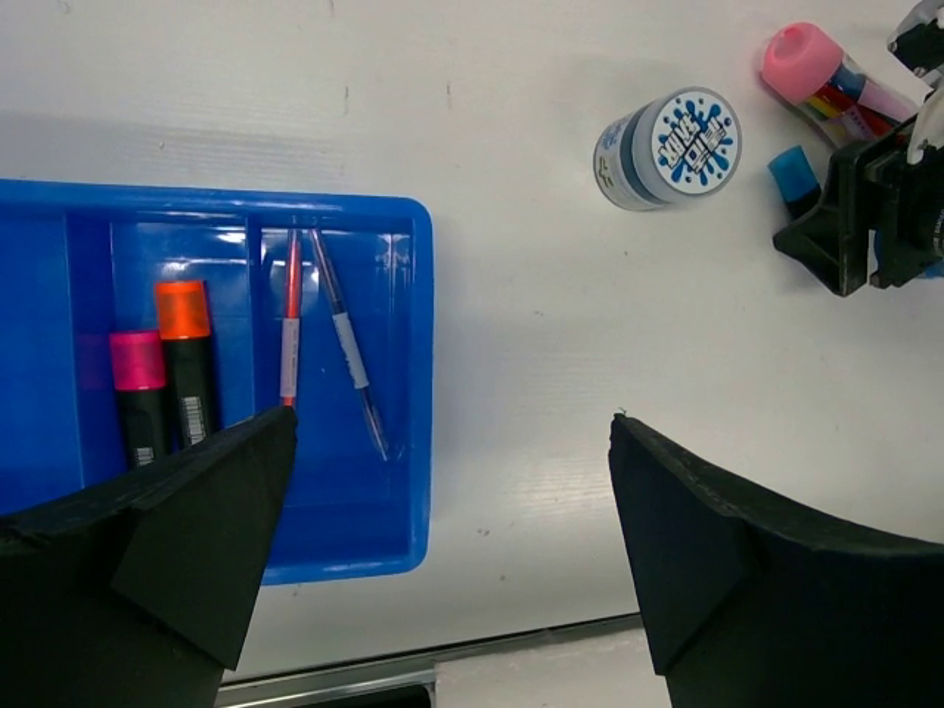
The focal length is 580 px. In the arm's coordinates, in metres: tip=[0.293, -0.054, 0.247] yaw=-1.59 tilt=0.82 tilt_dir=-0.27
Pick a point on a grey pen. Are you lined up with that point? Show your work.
Grey pen: at (347, 354)
Where the gripper would land, going straight down: (371, 352)
Offset right in the image ≈ -0.015 m
Offset up in the image ≈ 0.000 m
Image right, in the arm's axes = (cos(yaw), sin(yaw)) = (cos(-1.59), sin(-1.59)) = (-0.019, -1.000)
Image up, in the arm's axes = (-sin(yaw), cos(yaw)) = (1.000, -0.019)
Move = offset right × image right + offset up × image up = -0.015 × (-0.019, -1.000) + 0.000 × (1.000, -0.019) = (0.000, 0.015) m
Goal = tip + move = (0.293, -0.054) + (0.000, 0.015) = (0.293, -0.039) m
Length of the move = √(0.000² + 0.015²) = 0.015 m
Lined up (within 0.02 m)? 0.015 < 0.02, so yes
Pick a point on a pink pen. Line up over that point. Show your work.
Pink pen: at (289, 332)
Where the gripper would land, going straight down: (371, 352)
Offset right in the image ≈ -0.049 m
Offset up in the image ≈ 0.014 m
Image right, in the arm's axes = (cos(yaw), sin(yaw)) = (cos(-1.59), sin(-1.59)) = (-0.019, -1.000)
Image up, in the arm's axes = (-sin(yaw), cos(yaw)) = (1.000, -0.019)
Move = offset right × image right + offset up × image up = -0.049 × (-0.019, -1.000) + 0.014 × (1.000, -0.019) = (0.015, 0.049) m
Goal = tip + move = (0.293, -0.054) + (0.015, 0.049) = (0.308, -0.005) m
Length of the move = √(0.015² + 0.049²) = 0.051 m
Lined up to begin with (within 0.02 m)? 0.051 ≥ 0.02, so no
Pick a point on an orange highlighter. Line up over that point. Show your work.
Orange highlighter: at (189, 362)
Where the gripper would land, going straight down: (371, 352)
Offset right in the image ≈ -0.105 m
Offset up in the image ≈ -0.003 m
Image right, in the arm's axes = (cos(yaw), sin(yaw)) = (cos(-1.59), sin(-1.59)) = (-0.019, -1.000)
Image up, in the arm's axes = (-sin(yaw), cos(yaw)) = (1.000, -0.019)
Move = offset right × image right + offset up × image up = -0.105 × (-0.019, -1.000) + (-0.003) × (1.000, -0.019) = (-0.001, 0.105) m
Goal = tip + move = (0.293, -0.054) + (-0.001, 0.105) = (0.292, 0.051) m
Length of the move = √((-0.001)² + 0.105²) = 0.105 m
Lined up to begin with (within 0.02 m)? 0.105 ≥ 0.02, so no
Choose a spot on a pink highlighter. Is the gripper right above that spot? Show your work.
Pink highlighter: at (140, 397)
Where the gripper would land, going straight down: (371, 352)
Offset right in the image ≈ -0.132 m
Offset up in the image ≈ -0.023 m
Image right, in the arm's axes = (cos(yaw), sin(yaw)) = (cos(-1.59), sin(-1.59)) = (-0.019, -1.000)
Image up, in the arm's axes = (-sin(yaw), cos(yaw)) = (1.000, -0.019)
Move = offset right × image right + offset up × image up = -0.132 × (-0.019, -1.000) + (-0.023) × (1.000, -0.019) = (-0.020, 0.132) m
Goal = tip + move = (0.293, -0.054) + (-0.020, 0.132) = (0.273, 0.078) m
Length of the move = √((-0.020)² + 0.132²) = 0.134 m
Lined up (within 0.02 m)? 0.134 ≥ 0.02, so no
